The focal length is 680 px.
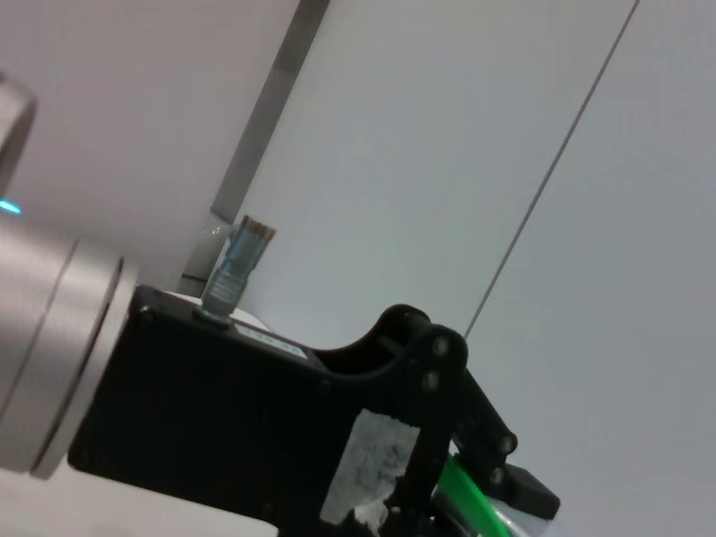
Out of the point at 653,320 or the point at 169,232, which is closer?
the point at 653,320

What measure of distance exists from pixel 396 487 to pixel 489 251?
432 millimetres

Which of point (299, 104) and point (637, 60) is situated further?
point (299, 104)

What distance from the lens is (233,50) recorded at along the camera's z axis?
0.820m

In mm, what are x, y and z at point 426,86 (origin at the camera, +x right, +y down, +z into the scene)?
(62, -189, 696)

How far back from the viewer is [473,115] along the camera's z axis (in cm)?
63.8

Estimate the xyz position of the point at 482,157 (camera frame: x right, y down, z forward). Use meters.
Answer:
(0.107, -0.104, 0.619)

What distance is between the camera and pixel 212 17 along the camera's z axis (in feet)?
2.582

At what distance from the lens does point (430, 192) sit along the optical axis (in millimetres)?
660

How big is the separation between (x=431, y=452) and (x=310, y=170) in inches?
26.37

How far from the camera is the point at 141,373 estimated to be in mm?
147

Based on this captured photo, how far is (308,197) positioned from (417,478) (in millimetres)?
653

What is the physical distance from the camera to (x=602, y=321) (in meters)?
0.501

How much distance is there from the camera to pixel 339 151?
78.5 cm

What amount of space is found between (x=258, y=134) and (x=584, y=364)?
555 mm

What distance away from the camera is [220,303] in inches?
6.19

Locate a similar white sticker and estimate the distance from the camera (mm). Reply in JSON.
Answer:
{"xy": [369, 468], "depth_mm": 173}

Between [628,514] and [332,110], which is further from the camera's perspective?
[332,110]
